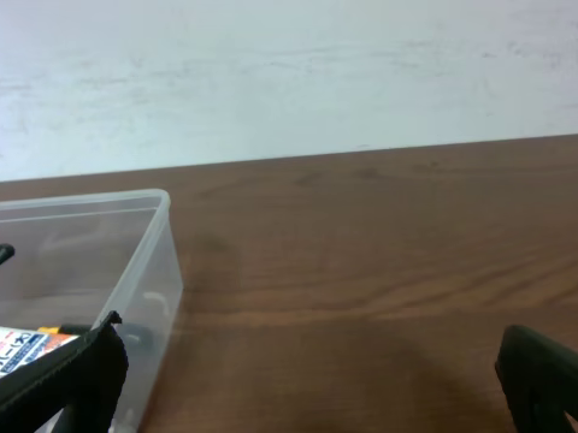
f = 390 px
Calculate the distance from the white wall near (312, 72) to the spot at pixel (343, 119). Somewhere around 8.4 centimeters.
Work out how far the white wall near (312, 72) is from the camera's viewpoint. Close to 55.0 centimeters.
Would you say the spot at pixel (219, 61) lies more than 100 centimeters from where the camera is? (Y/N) N
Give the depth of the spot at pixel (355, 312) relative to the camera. The camera is 32.7 centimeters from the spot at pixel (355, 312).
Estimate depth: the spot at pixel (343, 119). Close to 58.7 centimeters.
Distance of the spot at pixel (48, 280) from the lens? Maybe 38.0 centimeters.
